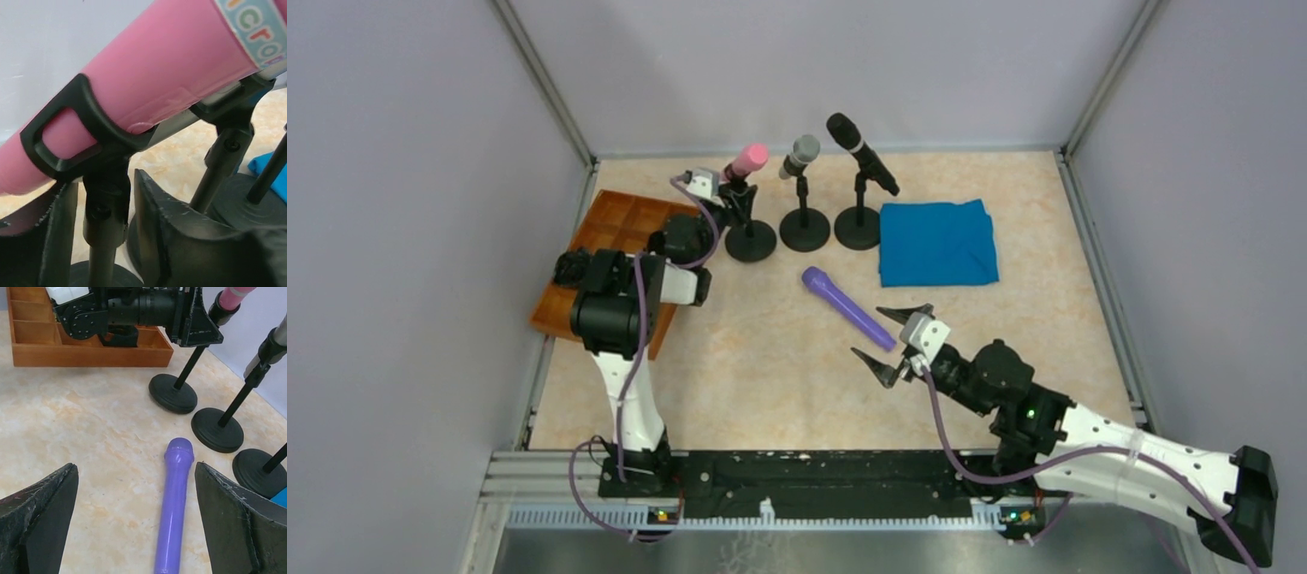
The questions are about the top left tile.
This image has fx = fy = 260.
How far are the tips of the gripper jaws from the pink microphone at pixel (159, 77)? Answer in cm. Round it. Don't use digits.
Eight centimetres

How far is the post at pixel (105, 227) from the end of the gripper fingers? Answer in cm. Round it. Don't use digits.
Three centimetres

